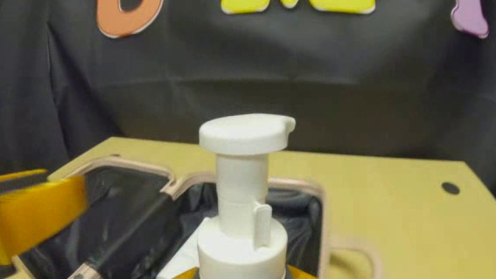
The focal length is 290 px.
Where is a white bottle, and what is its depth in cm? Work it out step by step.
Location: (239, 236)
Opposite edges: (196, 237), (286, 243)
Apparent size = √((286 - 196)² + (243 - 237)²) = 90 px
Physical size ≈ 3.7 cm
Distance = focal length × physical size / apparent size = 290 × 3.7 / 90 = 11.9 cm
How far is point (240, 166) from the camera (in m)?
0.097
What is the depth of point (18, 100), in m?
0.638
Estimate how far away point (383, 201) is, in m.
0.492
